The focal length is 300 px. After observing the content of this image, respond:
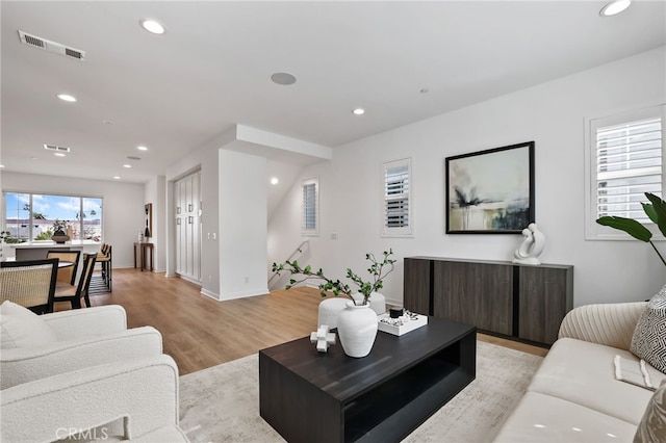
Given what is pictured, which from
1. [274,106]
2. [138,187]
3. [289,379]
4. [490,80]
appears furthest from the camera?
[138,187]

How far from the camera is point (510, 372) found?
242 cm

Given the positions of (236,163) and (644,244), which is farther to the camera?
(236,163)

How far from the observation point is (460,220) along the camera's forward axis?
391 cm

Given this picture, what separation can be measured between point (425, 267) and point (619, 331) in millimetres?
2031

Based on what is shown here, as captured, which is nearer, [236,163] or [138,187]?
[236,163]

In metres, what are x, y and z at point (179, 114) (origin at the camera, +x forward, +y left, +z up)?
(4.07, 2.06, 1.43)

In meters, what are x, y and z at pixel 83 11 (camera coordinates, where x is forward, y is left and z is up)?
(2.17, 1.79, 1.50)

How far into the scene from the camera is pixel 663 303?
170cm

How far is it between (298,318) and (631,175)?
379 centimetres

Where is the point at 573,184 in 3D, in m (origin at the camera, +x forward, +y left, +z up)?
(3.10, -2.46, 0.38)

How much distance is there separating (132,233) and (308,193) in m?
6.71

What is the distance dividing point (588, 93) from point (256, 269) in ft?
16.6

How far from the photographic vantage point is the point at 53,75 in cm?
304

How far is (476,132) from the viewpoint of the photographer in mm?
3830

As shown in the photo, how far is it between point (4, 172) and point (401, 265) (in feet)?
33.2

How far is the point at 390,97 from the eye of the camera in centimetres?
362

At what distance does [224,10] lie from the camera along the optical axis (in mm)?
2160

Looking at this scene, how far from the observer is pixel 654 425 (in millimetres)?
706

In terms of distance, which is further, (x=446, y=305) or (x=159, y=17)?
(x=446, y=305)

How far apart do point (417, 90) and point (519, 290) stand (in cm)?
241

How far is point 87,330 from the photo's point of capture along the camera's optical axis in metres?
1.88

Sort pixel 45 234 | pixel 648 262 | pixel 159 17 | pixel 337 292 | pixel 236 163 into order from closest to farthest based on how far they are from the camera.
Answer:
1. pixel 337 292
2. pixel 159 17
3. pixel 648 262
4. pixel 236 163
5. pixel 45 234
